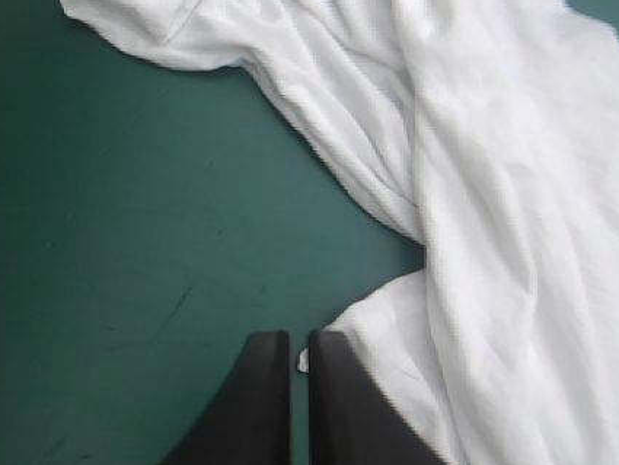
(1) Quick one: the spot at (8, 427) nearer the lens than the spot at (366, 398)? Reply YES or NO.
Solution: NO
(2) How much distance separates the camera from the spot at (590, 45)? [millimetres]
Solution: roughly 379 mm
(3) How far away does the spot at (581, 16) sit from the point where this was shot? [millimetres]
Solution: roughly 389 mm
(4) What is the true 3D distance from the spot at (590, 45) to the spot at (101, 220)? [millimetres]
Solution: roughly 265 mm
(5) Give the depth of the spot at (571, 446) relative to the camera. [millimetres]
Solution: roughly 326 mm
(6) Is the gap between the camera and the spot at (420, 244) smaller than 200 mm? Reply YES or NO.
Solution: NO
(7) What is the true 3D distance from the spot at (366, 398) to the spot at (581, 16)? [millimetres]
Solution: roughly 352 mm
